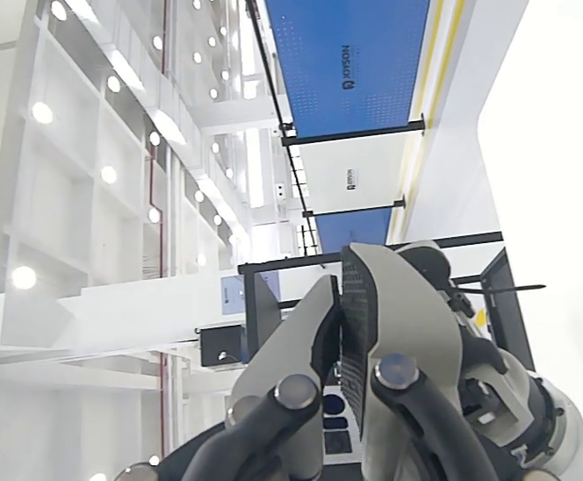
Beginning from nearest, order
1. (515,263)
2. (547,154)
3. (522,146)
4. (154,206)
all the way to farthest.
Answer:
(547,154)
(522,146)
(515,263)
(154,206)

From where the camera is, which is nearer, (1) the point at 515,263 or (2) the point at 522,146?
(2) the point at 522,146

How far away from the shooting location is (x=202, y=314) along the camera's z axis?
3.063m

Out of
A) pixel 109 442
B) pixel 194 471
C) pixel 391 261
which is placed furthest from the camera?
pixel 109 442

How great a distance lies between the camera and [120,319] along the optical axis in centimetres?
310.6

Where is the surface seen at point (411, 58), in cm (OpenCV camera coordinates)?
(61.4, -94.2, 214.3)

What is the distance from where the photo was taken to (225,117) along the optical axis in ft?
17.352

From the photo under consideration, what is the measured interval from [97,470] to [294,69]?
11.199 feet

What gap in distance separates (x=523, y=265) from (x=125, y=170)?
4434 millimetres

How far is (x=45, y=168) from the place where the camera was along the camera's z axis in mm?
3623

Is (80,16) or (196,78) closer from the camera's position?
(80,16)

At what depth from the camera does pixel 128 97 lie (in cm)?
471.0

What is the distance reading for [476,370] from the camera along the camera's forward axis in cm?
19.5

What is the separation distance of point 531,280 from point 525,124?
0.214 metres

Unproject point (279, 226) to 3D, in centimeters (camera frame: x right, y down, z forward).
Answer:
(-14.5, -14.7, 534.8)

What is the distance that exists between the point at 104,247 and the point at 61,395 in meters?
1.282

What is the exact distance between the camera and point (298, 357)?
0.100m

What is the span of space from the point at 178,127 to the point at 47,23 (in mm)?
1432

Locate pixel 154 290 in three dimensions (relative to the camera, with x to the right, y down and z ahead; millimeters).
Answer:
(-955, 368, 3158)

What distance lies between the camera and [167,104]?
15.408 ft

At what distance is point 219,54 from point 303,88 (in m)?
3.658

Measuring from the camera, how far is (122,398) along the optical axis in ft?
13.043

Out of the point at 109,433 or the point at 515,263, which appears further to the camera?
the point at 109,433
